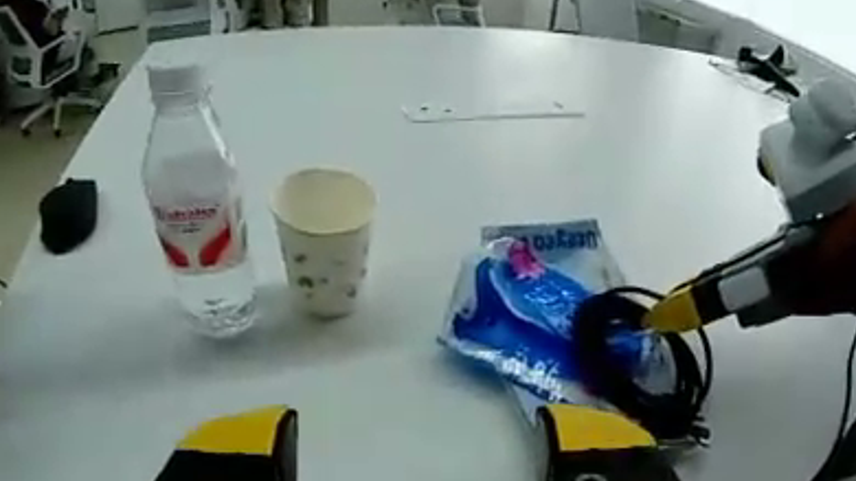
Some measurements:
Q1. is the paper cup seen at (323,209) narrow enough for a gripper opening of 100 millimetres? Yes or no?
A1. Yes

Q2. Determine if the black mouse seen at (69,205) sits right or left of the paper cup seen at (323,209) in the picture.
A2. Left

